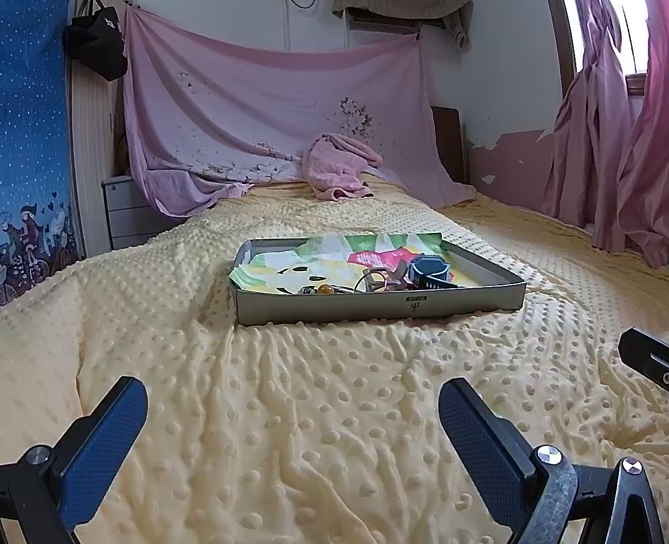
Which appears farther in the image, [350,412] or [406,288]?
[406,288]

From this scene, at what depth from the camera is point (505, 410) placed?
21.1cm

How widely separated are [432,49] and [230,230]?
1825 mm

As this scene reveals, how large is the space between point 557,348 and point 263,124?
5.451ft

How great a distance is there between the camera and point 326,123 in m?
1.74

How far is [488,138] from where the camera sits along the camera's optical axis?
5.566 feet

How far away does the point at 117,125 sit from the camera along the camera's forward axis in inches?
53.67

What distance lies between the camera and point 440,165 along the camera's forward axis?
6.000 feet

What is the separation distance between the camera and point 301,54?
5.454 ft

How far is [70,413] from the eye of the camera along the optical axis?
155 millimetres

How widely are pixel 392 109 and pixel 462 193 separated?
0.62 meters

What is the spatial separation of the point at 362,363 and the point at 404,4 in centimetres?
206.0

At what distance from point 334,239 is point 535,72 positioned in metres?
1.37

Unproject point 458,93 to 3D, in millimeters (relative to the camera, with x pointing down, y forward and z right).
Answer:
(-1074, 1845, 780)

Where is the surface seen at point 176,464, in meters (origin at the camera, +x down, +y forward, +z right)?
(0.115, 0.170, -0.091)

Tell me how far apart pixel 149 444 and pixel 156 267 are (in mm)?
328

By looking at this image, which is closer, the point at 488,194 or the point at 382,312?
the point at 382,312

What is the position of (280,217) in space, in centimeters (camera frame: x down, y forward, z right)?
(-14.2, 90.7, -14.0)

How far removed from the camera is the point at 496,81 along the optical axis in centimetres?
150.1

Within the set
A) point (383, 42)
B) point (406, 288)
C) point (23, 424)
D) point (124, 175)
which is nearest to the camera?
point (23, 424)

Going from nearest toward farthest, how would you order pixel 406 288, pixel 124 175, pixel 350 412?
pixel 350 412 → pixel 406 288 → pixel 124 175

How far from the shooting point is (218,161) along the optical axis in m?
1.45

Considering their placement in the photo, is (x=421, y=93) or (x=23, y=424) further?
(x=421, y=93)
